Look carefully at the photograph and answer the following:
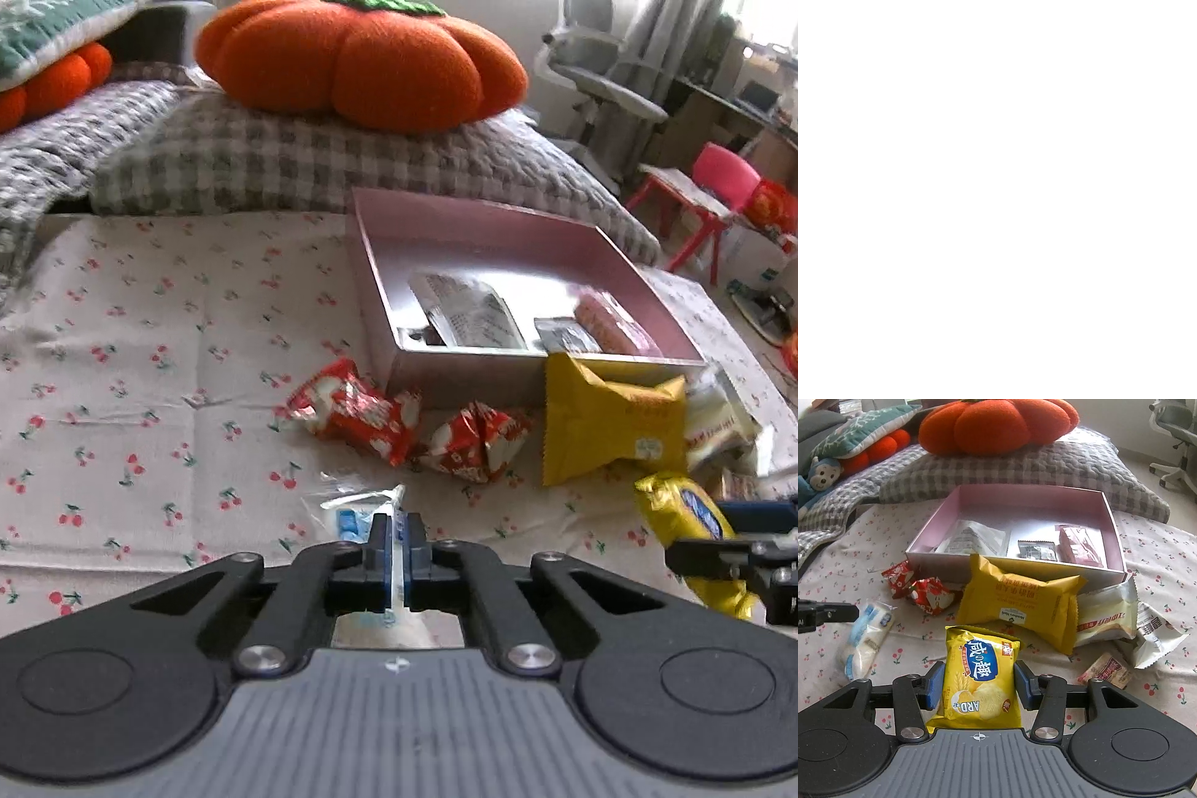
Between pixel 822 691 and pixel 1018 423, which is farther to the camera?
pixel 1018 423

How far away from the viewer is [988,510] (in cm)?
38.7

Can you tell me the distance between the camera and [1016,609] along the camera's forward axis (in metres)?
0.20

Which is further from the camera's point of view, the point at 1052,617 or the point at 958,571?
the point at 958,571

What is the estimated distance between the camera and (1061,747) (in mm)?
51

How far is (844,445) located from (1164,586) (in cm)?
82.2

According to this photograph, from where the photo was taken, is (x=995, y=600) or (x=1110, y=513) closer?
(x=995, y=600)

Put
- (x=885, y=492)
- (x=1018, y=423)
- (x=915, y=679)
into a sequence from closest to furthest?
(x=915, y=679)
(x=1018, y=423)
(x=885, y=492)

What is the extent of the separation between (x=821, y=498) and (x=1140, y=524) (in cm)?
80.3

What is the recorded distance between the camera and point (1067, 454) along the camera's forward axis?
1.265 ft

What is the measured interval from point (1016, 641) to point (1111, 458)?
1.565 ft

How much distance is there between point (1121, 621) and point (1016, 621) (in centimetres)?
9.5

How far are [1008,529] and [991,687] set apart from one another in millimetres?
272

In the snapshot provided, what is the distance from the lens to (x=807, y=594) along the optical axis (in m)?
0.32

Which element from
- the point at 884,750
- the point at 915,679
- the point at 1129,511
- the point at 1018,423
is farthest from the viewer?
the point at 1129,511

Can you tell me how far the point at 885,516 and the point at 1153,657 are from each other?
0.53 metres

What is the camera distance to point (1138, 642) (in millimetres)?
176

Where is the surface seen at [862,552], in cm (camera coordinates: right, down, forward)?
(-24.8, -9.0, 36.7)

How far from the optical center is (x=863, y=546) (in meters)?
0.38

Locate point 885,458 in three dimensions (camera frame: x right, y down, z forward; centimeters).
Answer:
(-37.1, -49.1, 61.1)

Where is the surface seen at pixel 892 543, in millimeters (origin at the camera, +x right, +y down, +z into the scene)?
(-183, -98, 365)

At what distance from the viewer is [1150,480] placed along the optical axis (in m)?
1.26

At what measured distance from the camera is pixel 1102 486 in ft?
1.17
